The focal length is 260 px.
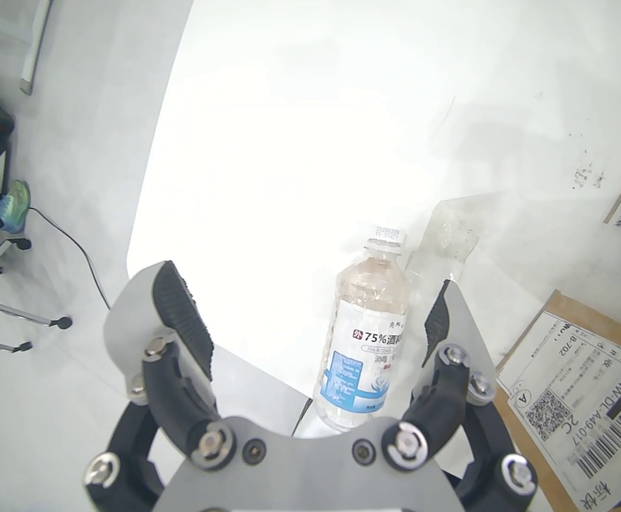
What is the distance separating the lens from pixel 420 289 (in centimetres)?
24.3

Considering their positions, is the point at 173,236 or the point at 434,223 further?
the point at 173,236

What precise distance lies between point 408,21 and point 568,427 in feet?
1.06

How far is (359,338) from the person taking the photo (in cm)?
19.7

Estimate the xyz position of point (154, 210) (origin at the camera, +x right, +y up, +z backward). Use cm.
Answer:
(-18.7, 5.4, -30.7)

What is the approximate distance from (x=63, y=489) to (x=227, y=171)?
2.70 metres

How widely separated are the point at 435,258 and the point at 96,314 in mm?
1510

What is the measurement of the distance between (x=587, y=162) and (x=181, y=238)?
1.307 feet

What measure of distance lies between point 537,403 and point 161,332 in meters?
0.24

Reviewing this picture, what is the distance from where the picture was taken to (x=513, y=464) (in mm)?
61

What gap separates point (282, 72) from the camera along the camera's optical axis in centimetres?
24.8

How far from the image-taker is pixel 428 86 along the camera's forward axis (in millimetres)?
219

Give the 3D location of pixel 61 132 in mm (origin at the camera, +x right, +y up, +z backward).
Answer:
(-1108, 549, -1096)

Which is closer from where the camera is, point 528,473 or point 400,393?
point 528,473

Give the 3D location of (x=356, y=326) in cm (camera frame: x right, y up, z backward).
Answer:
(3.6, -5.5, -19.7)

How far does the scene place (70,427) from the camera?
4.538 feet

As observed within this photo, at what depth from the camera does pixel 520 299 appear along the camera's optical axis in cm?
22.2

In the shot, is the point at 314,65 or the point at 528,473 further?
the point at 314,65

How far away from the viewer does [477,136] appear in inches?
8.44

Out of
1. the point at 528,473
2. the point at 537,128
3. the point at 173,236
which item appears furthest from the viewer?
the point at 173,236

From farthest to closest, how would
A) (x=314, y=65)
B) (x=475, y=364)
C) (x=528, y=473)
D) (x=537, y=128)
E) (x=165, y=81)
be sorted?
(x=165, y=81) → (x=314, y=65) → (x=537, y=128) → (x=475, y=364) → (x=528, y=473)

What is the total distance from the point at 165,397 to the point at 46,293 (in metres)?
1.80

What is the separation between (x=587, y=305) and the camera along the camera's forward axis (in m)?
0.17
